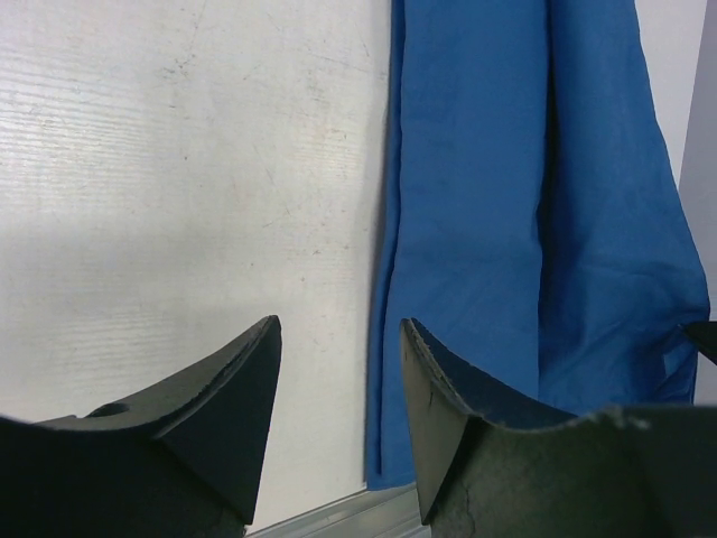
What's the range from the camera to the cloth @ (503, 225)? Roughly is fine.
14 in.

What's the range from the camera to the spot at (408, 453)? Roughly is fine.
14 in.

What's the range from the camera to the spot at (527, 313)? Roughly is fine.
16 in.

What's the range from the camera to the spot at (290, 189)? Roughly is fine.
11 in.

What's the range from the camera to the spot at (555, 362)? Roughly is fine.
16 in.

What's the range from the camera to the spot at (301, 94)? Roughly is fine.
11 in.

